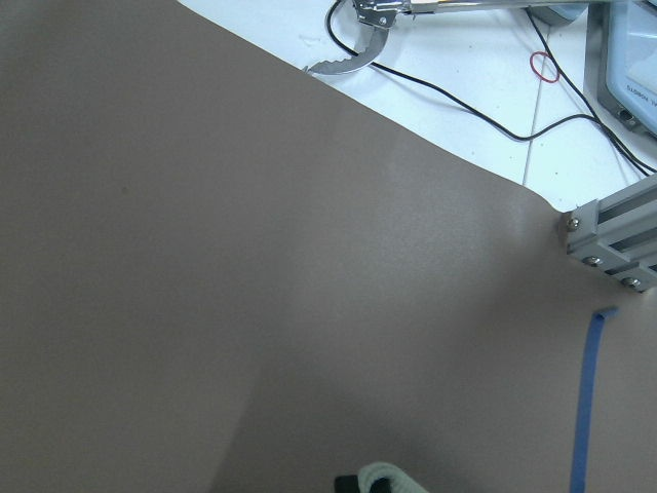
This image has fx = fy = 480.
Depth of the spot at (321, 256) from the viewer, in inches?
Around 9.8 in
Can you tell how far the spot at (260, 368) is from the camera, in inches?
Around 8.6 in
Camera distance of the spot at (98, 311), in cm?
Around 20.4 cm
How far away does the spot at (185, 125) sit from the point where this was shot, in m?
Around 0.246 m
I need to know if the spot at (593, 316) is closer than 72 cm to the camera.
Yes
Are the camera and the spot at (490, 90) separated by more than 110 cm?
No
